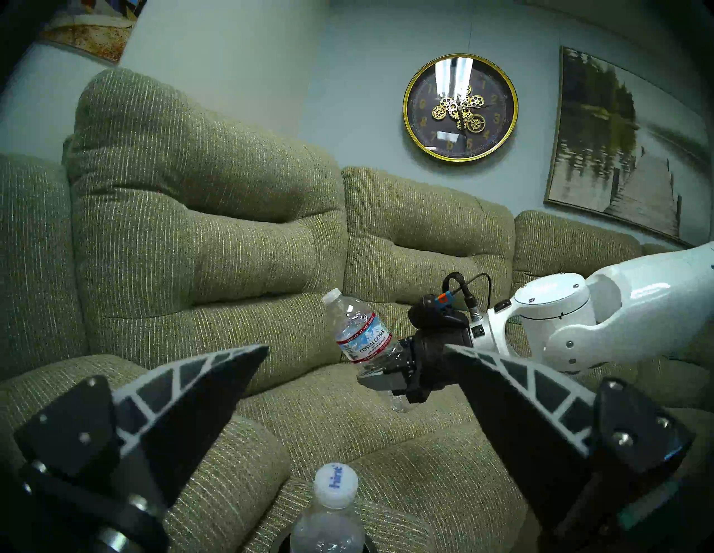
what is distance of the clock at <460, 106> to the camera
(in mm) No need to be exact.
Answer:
It's about 1332 mm away.
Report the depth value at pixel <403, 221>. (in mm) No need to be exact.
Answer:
Maybe 934 mm.
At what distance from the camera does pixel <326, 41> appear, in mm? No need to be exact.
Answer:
It's roughly 1492 mm from the lens.
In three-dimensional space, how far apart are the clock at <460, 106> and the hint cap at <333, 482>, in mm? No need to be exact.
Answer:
Approximately 1655 mm.
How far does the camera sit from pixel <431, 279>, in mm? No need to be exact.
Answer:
Around 931 mm.
